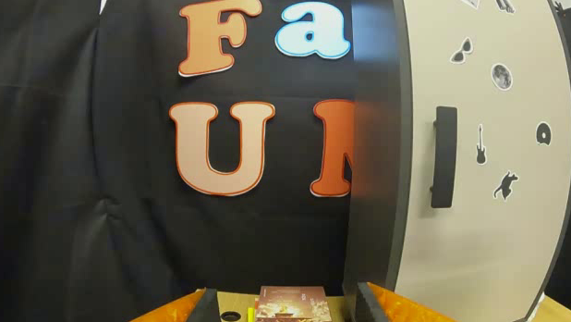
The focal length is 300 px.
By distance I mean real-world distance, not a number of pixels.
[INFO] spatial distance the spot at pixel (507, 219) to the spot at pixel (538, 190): 85 mm.
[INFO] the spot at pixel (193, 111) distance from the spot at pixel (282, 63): 318 mm.
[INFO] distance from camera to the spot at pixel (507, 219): 371 mm.
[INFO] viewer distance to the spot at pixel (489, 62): 342 mm.
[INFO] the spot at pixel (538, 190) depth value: 362 mm.
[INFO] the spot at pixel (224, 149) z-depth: 882 mm.
